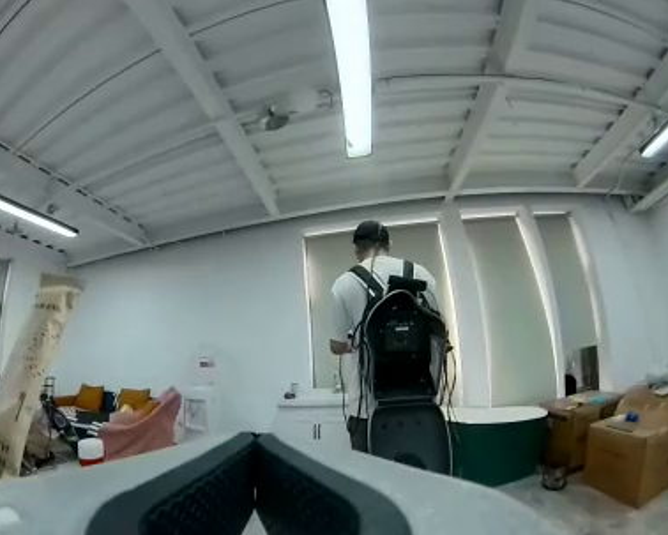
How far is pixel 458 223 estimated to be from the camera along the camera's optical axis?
10.371 ft

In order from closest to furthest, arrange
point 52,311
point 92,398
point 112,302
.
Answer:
1. point 52,311
2. point 92,398
3. point 112,302

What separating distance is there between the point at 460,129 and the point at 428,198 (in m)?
1.018

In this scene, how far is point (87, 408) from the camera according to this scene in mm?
2189

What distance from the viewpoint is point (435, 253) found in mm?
3164

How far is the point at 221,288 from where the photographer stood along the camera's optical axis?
9.722 ft

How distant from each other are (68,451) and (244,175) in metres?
3.639

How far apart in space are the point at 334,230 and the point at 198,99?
2.059 meters

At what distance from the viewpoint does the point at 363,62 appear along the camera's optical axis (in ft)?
4.308

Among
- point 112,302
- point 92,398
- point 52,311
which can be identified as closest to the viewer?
point 52,311

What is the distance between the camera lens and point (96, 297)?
2.943 meters

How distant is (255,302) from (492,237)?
2.861 m

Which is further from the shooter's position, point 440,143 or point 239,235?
point 239,235

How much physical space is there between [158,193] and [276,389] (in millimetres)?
2504

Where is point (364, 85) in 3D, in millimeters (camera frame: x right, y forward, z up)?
(221, 1463, 1044)

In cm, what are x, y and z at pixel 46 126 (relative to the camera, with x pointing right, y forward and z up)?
(-210.3, 122.6, 124.5)

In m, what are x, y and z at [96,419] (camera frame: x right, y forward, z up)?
(-2.676, 1.978, -1.753)

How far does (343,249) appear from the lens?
10.477 ft

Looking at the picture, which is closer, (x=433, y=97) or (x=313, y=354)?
(x=433, y=97)

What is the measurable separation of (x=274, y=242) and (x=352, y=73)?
6.921 ft

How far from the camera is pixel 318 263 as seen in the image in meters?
3.136

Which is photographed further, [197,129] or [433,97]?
[433,97]

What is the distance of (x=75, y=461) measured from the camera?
1431mm
